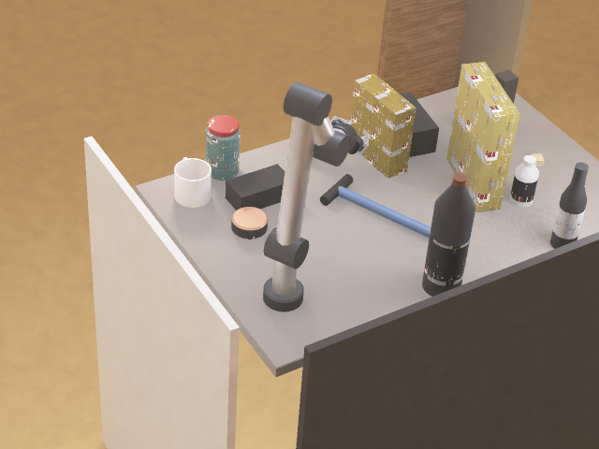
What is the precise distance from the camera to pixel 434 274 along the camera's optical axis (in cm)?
283.2

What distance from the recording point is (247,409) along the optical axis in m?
3.763

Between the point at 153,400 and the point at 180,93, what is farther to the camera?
the point at 180,93

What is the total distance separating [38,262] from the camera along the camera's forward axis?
419.9 centimetres

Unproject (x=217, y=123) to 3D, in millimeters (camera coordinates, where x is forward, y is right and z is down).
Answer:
(3084, -196, -244)

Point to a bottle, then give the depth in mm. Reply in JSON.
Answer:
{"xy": [449, 238], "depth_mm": 2754}

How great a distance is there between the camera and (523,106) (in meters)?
3.472

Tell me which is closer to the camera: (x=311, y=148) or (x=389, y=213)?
(x=311, y=148)

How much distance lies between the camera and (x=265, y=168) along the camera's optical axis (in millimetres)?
3105

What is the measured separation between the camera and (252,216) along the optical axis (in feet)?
9.828

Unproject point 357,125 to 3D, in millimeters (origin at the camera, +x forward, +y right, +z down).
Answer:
(3230, 145, -248)

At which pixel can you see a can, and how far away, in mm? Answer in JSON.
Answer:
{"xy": [249, 223], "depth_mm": 2977}

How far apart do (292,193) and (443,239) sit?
14.18 inches

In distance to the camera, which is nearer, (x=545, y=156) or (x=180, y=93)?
(x=545, y=156)

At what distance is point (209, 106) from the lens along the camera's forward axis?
4932mm

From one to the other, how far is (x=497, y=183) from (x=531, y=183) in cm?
8.9

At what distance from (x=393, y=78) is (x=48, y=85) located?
1.334 metres

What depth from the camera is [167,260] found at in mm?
2710

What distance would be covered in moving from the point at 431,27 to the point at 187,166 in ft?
6.504
